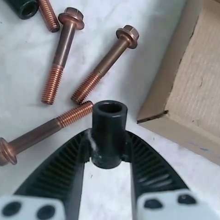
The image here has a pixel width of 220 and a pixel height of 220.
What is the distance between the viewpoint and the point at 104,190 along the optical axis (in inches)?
6.94

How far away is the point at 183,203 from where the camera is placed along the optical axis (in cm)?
7.9

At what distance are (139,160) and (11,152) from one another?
0.101 meters

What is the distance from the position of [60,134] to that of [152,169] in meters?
0.100

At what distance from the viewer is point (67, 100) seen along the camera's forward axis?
0.594 feet

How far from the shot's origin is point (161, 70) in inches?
7.60

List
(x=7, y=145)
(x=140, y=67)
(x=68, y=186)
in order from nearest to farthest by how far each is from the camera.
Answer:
(x=68, y=186), (x=7, y=145), (x=140, y=67)

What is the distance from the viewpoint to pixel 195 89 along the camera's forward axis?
0.672ft

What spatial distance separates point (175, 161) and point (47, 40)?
0.163 metres

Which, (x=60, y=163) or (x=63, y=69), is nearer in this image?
(x=60, y=163)

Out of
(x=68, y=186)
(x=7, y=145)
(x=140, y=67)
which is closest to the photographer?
(x=68, y=186)

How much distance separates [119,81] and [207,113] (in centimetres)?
9.4

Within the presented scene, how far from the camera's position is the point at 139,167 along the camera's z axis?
0.332 ft

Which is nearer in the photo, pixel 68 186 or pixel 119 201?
pixel 68 186

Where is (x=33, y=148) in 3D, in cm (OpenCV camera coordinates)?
(-6.2, 3.2, 17.2)

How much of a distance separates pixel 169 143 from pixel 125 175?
54mm

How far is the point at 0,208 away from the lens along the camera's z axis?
0.255 feet

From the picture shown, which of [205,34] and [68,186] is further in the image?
[205,34]

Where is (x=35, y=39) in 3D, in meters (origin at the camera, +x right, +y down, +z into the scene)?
(-0.063, -0.061, 0.181)

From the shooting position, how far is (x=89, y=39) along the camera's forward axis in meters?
0.190

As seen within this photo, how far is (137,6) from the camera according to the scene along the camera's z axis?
7.93 inches

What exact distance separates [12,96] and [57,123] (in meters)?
0.042

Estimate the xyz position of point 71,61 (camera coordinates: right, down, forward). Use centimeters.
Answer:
(-3.4, -4.3, 18.4)
